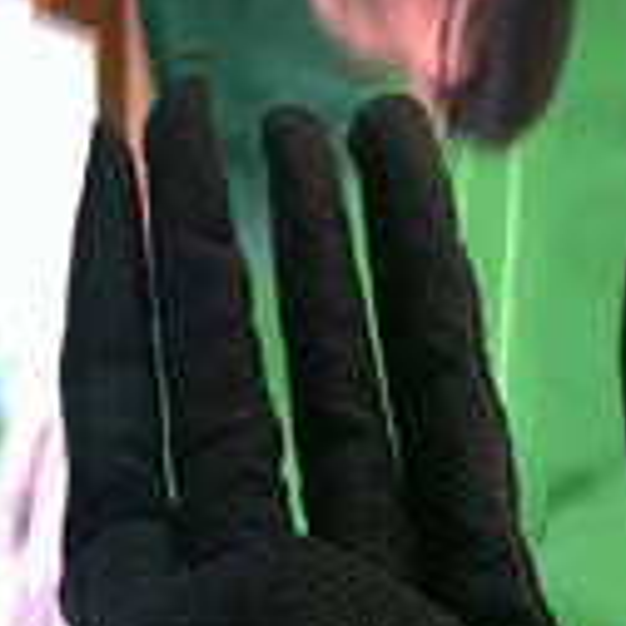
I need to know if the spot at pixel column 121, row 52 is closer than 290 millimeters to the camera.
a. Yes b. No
b
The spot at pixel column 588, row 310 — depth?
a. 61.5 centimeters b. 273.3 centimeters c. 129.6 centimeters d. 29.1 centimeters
c
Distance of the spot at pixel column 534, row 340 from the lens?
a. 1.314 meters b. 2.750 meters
a
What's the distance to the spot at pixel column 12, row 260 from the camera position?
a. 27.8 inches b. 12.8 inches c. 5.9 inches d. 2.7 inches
b
